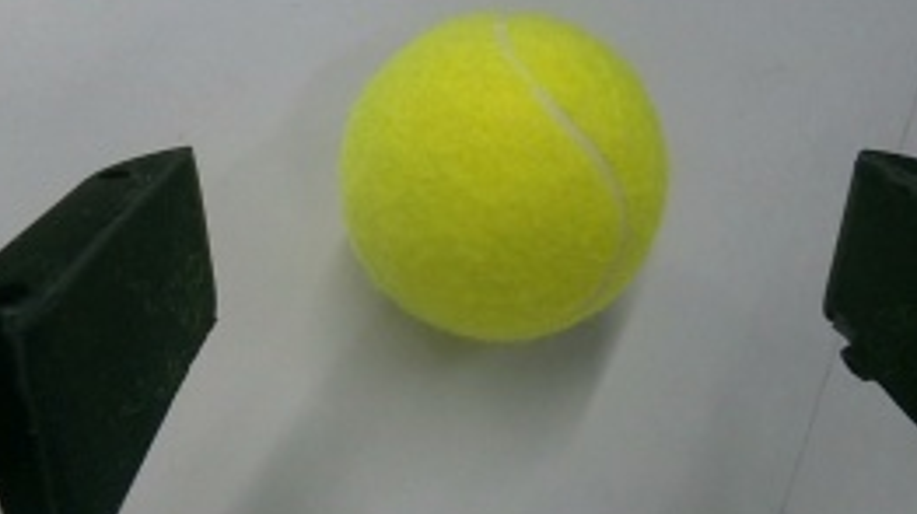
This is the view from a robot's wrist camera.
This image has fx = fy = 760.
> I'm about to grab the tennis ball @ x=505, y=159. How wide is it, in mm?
62 mm.
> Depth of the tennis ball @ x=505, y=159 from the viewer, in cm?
12.8 cm.
